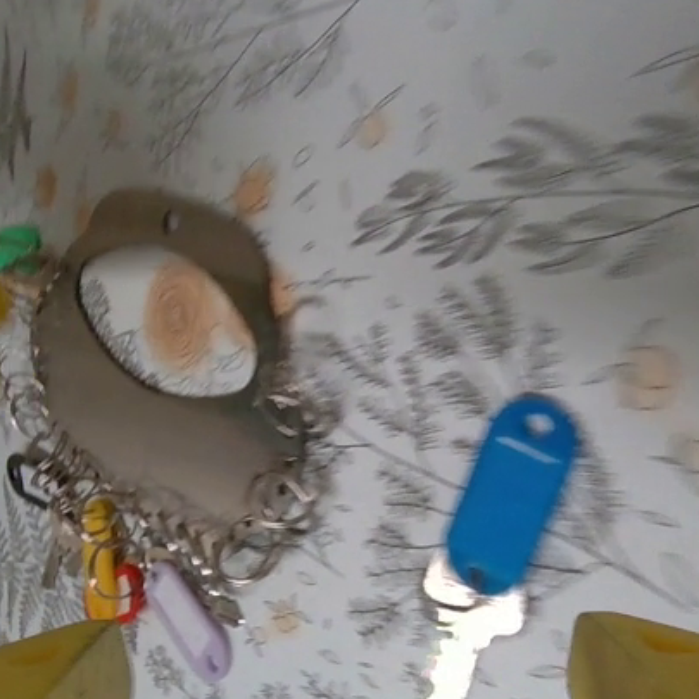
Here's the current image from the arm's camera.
I want to know how far the blue key located at (x=511, y=497) is from the camera. Answer in centimetres. Answer: That's 15.7 centimetres.
Would the blue key located at (x=511, y=497) go between two walls 0.91 centimetres apart? Answer: no
What's the camera's distance to the metal plate located at (x=201, y=449), in centimetres? Answer: Around 23.6 centimetres.
